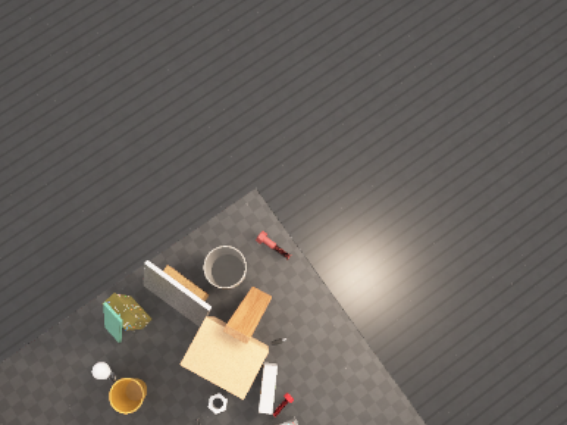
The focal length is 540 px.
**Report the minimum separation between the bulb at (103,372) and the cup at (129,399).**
1.9 cm

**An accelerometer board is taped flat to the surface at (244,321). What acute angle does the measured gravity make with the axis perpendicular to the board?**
67°

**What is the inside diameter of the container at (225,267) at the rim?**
8.7 cm

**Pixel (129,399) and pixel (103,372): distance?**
8.6 cm

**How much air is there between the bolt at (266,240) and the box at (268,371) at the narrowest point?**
23.6 cm

